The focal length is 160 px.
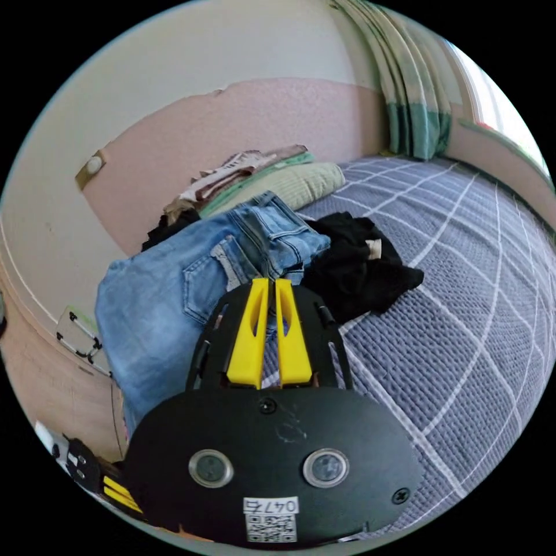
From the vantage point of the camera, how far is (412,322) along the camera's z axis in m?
0.19

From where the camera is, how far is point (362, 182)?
53.9 centimetres

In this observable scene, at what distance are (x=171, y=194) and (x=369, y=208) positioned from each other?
78.3cm

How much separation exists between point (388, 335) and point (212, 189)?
1.662 ft

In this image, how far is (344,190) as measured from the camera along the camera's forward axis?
1.707ft

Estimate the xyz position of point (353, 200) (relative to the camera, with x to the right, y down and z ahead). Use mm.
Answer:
(237, -256, 456)

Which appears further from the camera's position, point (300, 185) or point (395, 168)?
point (395, 168)

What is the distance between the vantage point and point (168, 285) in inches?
9.99

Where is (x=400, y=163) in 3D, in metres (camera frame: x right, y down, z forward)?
(0.735, -0.710, 0.661)

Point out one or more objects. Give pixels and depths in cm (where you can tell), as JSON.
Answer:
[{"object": "faded light-blue denim jeans", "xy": [174, 302], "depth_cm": 24.4}, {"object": "striped curtain", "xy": [409, 86]}, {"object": "crumpled black garment", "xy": [362, 270], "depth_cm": 23.8}]

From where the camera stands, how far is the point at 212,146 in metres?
0.54

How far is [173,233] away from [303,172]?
0.40 m

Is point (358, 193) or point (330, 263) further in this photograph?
point (358, 193)

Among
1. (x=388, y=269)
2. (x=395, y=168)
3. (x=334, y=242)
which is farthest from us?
(x=395, y=168)

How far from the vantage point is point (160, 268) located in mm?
267

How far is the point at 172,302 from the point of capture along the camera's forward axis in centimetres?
24.3

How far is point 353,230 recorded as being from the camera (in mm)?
298

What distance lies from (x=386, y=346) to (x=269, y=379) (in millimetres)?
169
